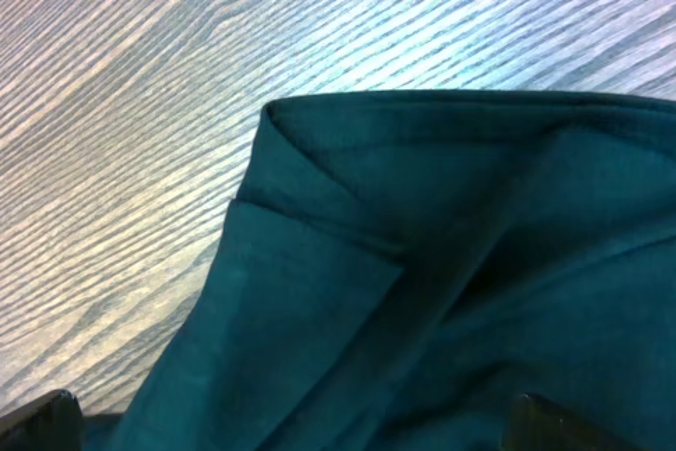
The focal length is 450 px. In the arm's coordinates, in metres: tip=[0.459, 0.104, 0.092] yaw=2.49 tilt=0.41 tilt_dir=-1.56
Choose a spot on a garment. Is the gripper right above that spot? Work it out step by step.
Garment: pixel (481, 246)
Where the gripper would land: (353, 309)
Error right in the image ~ 0.048 m
Error up in the image ~ 0.028 m
Image right, in the arm's axes = (cos(yaw), sin(yaw)) = (cos(2.49), sin(2.49)) = (-0.795, 0.606)
Image up, in the arm's axes = (-sin(yaw), cos(yaw)) = (-0.606, -0.795)
Move = error right * image right + error up * image up = 0.048 * (-0.795, 0.606) + 0.028 * (-0.606, -0.795) = (-0.055, 0.007) m
Target = tip + move = (0.459, 0.104) + (-0.055, 0.007) = (0.404, 0.111) m
Distance to move = sqrt((-0.055)**2 + 0.007**2) = 0.055 m
Lined up (within 0.02 m)? 0.055 >= 0.02, so no
